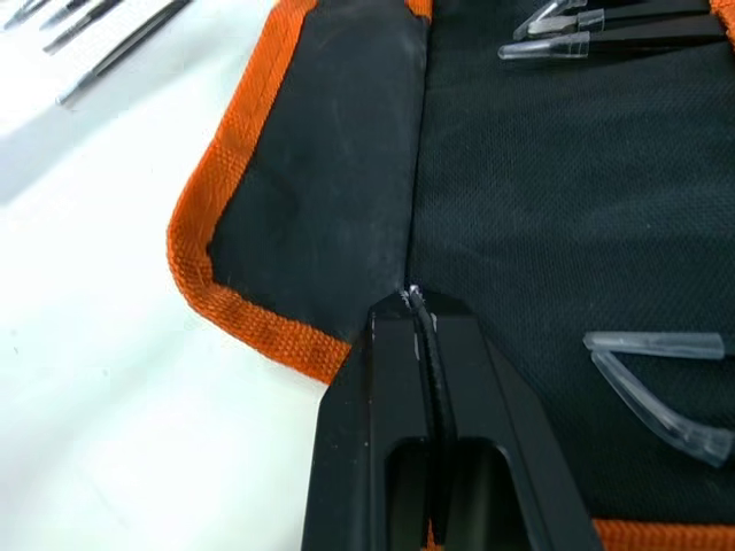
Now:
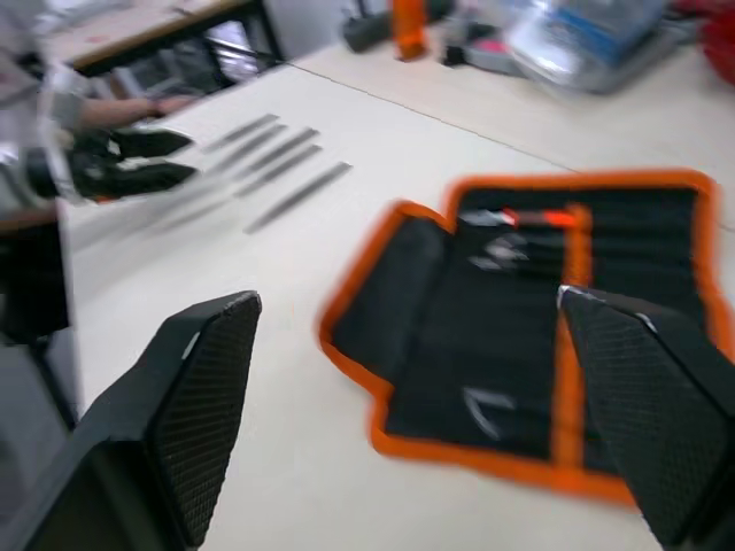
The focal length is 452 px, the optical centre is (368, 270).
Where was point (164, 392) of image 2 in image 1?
on the gripper
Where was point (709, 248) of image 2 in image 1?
out of view
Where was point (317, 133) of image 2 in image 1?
out of view
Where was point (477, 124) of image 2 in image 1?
out of view
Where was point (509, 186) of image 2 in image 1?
out of view
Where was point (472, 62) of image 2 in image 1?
out of view
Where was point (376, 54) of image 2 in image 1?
out of view
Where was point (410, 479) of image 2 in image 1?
out of view
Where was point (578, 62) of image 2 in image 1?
out of view
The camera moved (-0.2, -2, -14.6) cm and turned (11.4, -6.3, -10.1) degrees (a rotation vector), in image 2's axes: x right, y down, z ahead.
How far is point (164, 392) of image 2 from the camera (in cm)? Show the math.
Same point in image 1: it moves with the camera, so can't triangulate
Depth ≈ 6.0 cm
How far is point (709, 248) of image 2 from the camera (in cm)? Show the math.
Same point in image 1: out of view, so can't triangulate
Depth ≈ 24.9 cm
